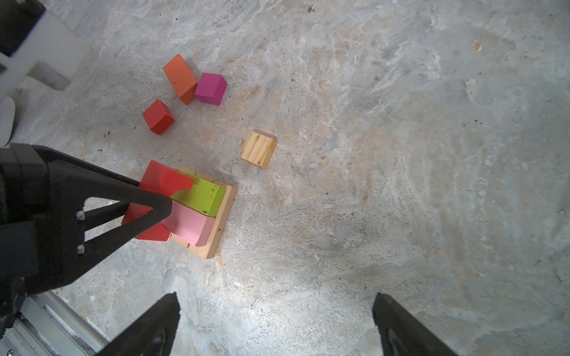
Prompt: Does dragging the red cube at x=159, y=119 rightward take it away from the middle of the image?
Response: no

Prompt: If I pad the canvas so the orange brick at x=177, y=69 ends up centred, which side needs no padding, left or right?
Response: right

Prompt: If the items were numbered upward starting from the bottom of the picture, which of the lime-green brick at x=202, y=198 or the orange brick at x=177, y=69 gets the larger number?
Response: the orange brick

